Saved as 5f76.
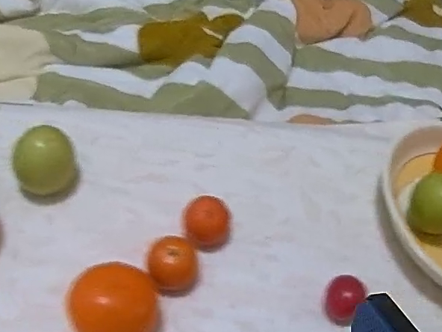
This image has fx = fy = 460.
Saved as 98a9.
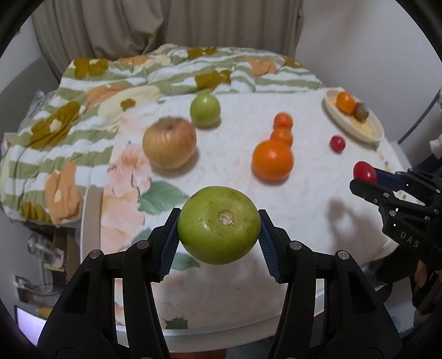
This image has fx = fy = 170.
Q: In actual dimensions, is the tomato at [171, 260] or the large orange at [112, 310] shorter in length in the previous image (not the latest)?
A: the tomato
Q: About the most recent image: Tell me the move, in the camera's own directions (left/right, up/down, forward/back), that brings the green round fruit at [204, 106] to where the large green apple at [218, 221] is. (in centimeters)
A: 2.3cm right, 12.4cm down and 16.6cm back
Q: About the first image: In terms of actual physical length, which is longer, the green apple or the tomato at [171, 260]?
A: the green apple
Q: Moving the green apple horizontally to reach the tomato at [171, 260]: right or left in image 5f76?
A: right
